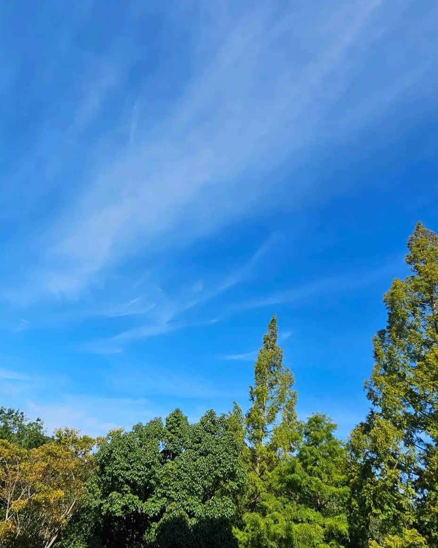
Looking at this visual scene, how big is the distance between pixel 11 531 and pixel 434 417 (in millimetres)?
19123

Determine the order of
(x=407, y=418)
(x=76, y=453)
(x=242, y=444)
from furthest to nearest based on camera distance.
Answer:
(x=76, y=453)
(x=242, y=444)
(x=407, y=418)

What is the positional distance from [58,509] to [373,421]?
18.1 metres

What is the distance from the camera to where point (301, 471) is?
13.3m

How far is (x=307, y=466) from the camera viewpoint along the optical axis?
44.7 feet

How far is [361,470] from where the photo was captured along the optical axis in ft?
31.5

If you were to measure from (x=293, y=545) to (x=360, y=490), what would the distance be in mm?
3859

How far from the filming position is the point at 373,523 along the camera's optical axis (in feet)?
48.2

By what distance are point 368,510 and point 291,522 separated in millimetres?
3771

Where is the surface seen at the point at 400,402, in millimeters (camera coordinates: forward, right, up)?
(9609, 5058, -3590)

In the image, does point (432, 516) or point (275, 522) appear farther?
point (275, 522)

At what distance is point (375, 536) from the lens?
17793 mm

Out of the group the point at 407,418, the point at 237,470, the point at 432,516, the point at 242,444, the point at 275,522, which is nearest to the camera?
the point at 432,516

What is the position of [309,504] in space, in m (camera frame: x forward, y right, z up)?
(13.89, 3.67, -9.30)

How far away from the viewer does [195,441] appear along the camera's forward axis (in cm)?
1516

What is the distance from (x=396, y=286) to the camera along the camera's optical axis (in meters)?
11.5

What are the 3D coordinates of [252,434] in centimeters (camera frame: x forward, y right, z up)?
(1756, 174, -817)

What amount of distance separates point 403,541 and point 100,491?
11923mm

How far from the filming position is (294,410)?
60.6ft

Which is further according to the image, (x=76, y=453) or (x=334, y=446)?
(x=76, y=453)

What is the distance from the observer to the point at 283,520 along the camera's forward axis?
12.1 meters

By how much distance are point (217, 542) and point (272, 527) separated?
11.3 feet

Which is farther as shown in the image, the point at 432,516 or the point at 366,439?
the point at 366,439
